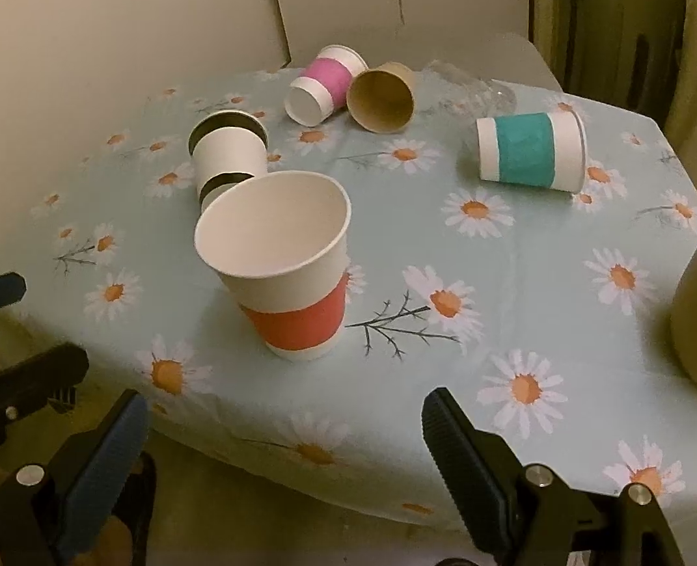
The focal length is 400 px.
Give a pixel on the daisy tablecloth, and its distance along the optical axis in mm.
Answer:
(547,327), 235 mm

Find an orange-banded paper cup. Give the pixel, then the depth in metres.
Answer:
(287, 275), 0.164 metres

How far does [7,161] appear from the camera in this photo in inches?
21.50

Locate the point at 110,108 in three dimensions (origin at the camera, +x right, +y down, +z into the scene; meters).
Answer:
(-0.562, -0.439, 0.785)

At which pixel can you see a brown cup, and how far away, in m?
[381,96], 0.390 m

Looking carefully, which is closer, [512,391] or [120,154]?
[512,391]

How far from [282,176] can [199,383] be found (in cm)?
13.3

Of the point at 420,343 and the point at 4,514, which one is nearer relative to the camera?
the point at 4,514

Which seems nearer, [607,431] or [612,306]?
[607,431]

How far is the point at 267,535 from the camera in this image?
0.510 metres

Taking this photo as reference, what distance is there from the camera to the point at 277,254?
17.3 cm

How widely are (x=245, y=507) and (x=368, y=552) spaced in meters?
0.205

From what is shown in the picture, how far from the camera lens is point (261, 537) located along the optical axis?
19.99 inches

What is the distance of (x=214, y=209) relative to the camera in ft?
0.633

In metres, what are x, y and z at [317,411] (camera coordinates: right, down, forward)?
(-0.016, 0.071, 0.213)

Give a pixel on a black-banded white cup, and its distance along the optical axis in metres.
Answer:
[228,155], 0.290 metres

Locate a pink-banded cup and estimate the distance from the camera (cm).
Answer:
(323, 83), 38.8 cm

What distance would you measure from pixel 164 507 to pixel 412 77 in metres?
0.715

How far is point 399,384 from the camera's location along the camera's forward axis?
8.67 inches

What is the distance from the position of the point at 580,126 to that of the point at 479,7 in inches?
52.05

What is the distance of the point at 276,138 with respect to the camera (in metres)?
0.413

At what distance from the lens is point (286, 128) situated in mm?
427

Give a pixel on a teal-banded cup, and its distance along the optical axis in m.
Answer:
(531,151), 0.284 m
